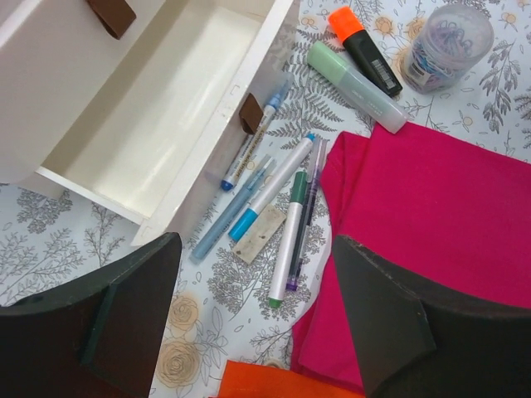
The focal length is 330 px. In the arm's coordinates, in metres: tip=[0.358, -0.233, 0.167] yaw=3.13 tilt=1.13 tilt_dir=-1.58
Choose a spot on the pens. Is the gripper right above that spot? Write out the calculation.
Pens: at (275, 184)
Spot straight below the gripper: (259, 262)
Gap right in the image ≈ 0.015 m
Gap up in the image ≈ 0.070 m
Image right, in the arm's axes = (cos(yaw), sin(yaw)) = (cos(3.13), sin(3.13)) = (-1.000, 0.012)
Image up, in the arm's axes = (-sin(yaw), cos(yaw)) = (-0.012, -1.000)
Move = gap right * image right + gap up * image up = 0.015 * (-1.000, 0.012) + 0.070 * (-0.012, -1.000) = (-0.016, -0.070) m
New position = tip + move = (0.358, -0.233) + (-0.016, -0.070) = (0.342, -0.303) m
Length of the move = sqrt((-0.016)^2 + (-0.070)^2) = 0.072 m
Lined up (within 0.02 m)? 0.072 >= 0.02, so no
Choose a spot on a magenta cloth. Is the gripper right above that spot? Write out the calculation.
Magenta cloth: at (431, 224)
Spot straight below the gripper: (259, 262)
Gap right in the image ≈ 0.151 m
Gap up in the image ≈ 0.031 m
Image right, in the arm's axes = (cos(yaw), sin(yaw)) = (cos(3.13), sin(3.13)) = (-1.000, 0.012)
Image up, in the arm's axes = (-sin(yaw), cos(yaw)) = (-0.012, -1.000)
Move = gap right * image right + gap up * image up = 0.151 * (-1.000, 0.012) + 0.031 * (-0.012, -1.000) = (-0.151, -0.029) m
New position = tip + move = (0.358, -0.233) + (-0.151, -0.029) = (0.207, -0.262) m
Length of the move = sqrt((-0.151)^2 + (-0.029)^2) = 0.154 m
Lined up (within 0.02 m)? 0.154 >= 0.02, so no
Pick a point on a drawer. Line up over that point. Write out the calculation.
Drawer: at (166, 108)
Spot straight below the gripper: (259, 262)
Gap right in the image ≈ -0.093 m
Gap up in the image ≈ 0.151 m
Image right, in the arm's axes = (cos(yaw), sin(yaw)) = (cos(3.13), sin(3.13)) = (-1.000, 0.012)
Image up, in the arm's axes = (-sin(yaw), cos(yaw)) = (-0.012, -1.000)
Move = gap right * image right + gap up * image up = -0.093 * (-1.000, 0.012) + 0.151 * (-0.012, -1.000) = (0.091, -0.152) m
New position = tip + move = (0.358, -0.233) + (0.091, -0.152) = (0.449, -0.385) m
Length of the move = sqrt(0.091^2 + (-0.152)^2) = 0.177 m
Lined up before the move (within 0.02 m)? 0.177 >= 0.02, so no
